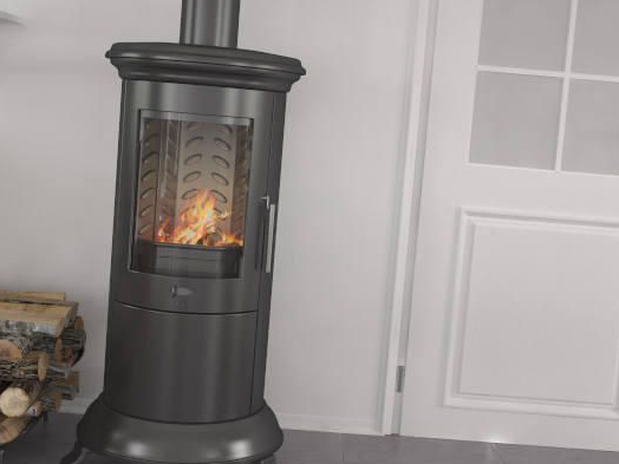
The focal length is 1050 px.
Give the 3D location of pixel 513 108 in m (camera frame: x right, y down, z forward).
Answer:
(0.66, -0.40, 3.34)

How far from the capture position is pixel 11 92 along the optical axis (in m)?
3.33

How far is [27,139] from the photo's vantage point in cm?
335

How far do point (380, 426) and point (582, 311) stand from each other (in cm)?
76

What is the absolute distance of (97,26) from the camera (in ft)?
10.9

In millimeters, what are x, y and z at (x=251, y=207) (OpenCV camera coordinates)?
(-157, -67, 2831)

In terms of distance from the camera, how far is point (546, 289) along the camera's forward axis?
3388 mm

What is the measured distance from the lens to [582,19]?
3.31m

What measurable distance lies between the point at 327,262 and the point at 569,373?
877 millimetres

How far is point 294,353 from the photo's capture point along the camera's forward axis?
342cm

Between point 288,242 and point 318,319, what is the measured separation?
269 millimetres

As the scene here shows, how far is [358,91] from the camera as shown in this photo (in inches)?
131

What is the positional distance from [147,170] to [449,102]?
106cm

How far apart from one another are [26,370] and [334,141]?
1.18m

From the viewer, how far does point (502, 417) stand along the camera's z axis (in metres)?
3.44

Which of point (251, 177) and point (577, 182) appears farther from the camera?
point (577, 182)

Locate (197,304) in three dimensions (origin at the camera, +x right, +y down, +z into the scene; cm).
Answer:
(-30, 19, 280)

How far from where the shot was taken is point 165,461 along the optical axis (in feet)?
9.14

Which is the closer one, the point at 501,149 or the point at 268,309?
the point at 268,309

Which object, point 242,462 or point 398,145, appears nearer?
point 242,462

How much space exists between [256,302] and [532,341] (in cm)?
102
